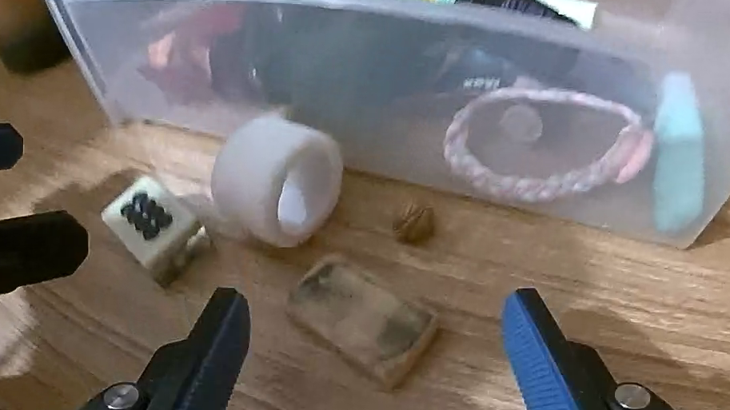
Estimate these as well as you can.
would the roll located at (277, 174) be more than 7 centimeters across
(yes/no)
No
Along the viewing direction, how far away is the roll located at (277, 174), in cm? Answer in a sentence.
Seen from the camera, the roll located at (277, 174) lies at a depth of 13.7 centimeters.
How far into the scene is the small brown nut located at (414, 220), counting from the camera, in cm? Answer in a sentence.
The camera is separated from the small brown nut located at (414, 220) by 15.8 centimeters.
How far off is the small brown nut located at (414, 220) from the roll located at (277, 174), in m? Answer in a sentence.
The real-world distance between the roll located at (277, 174) and the small brown nut located at (414, 220) is approximately 0.048 meters.
